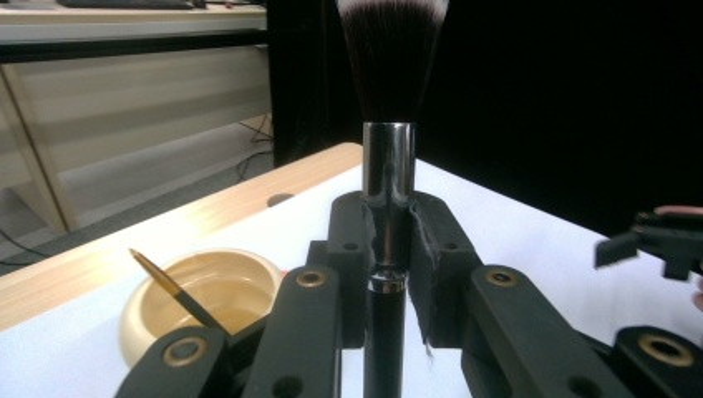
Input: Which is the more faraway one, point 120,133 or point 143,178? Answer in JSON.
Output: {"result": "point 143,178"}
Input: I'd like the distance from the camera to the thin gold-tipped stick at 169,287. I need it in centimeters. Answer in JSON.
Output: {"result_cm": 22.3}
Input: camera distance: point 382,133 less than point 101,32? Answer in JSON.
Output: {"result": true}
